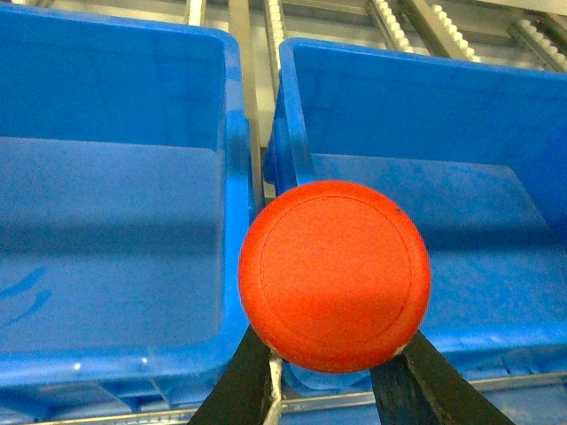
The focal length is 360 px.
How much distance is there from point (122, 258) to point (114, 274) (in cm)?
1.9

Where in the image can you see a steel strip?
[252, 150]

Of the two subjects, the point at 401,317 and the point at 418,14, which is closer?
the point at 401,317

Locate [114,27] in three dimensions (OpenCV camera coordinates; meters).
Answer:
(-0.170, -0.183, 0.336)

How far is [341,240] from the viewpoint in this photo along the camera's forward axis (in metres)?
0.07

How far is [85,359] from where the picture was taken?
16.6 cm

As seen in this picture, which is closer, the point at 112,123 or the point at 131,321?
the point at 131,321

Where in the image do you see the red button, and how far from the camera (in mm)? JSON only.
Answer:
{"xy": [336, 275], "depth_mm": 66}

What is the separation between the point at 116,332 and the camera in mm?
336

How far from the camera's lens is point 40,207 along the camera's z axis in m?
0.39

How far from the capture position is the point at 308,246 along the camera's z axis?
68 millimetres

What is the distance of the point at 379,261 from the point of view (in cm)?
6.7

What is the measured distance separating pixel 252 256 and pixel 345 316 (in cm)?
2.0

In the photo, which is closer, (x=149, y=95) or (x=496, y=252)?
(x=149, y=95)

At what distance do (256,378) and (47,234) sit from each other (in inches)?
15.96

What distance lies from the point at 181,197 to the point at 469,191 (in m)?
0.42

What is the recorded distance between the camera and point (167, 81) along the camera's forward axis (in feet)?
1.26

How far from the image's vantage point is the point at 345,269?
0.217ft

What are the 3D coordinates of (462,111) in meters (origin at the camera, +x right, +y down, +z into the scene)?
(0.223, -0.147, 0.476)
